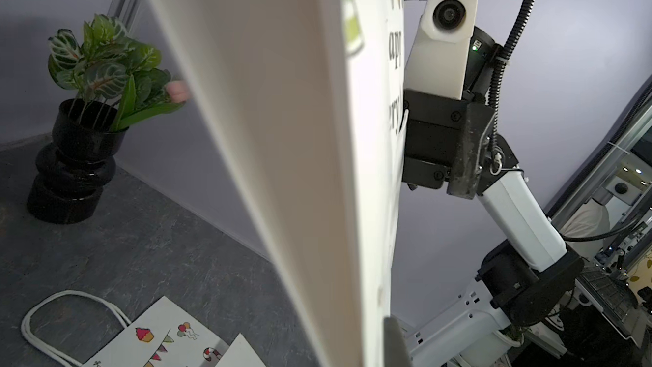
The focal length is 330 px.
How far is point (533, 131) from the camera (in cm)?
72.5
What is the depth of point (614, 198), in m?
0.715
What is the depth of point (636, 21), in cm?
66.5
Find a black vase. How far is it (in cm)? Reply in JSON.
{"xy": [73, 161], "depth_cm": 52.2}
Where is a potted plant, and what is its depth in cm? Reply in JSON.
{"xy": [126, 91], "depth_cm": 51.9}
